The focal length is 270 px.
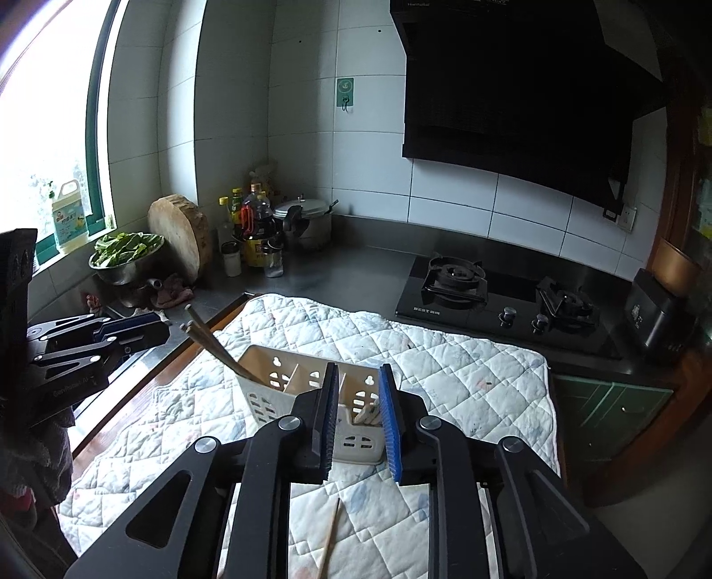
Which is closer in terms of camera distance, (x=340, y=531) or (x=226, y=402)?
(x=340, y=531)

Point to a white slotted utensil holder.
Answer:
(275, 383)

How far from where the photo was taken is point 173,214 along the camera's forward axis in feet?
2.176

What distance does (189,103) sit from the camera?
0.616 metres

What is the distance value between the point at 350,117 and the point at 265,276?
700 millimetres

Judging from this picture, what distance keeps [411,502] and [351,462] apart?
0.103 m

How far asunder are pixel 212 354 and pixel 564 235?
1180mm

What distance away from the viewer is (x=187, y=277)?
0.769m

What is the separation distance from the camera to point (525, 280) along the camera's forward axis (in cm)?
93.5

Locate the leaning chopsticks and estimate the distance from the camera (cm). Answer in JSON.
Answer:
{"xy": [208, 343], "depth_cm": 24.5}

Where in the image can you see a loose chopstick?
(329, 544)

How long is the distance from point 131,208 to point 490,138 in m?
1.324

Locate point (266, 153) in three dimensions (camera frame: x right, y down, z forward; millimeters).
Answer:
(-400, -675, 1064)

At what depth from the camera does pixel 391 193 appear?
101.7 cm

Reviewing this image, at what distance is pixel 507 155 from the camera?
2.392 feet

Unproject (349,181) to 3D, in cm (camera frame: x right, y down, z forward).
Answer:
(-2.1, -49.8, 104.2)

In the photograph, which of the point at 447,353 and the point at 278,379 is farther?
the point at 447,353

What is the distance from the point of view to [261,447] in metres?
0.069

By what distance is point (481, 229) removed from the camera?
3.149 feet

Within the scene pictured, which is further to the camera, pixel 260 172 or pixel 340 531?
pixel 260 172
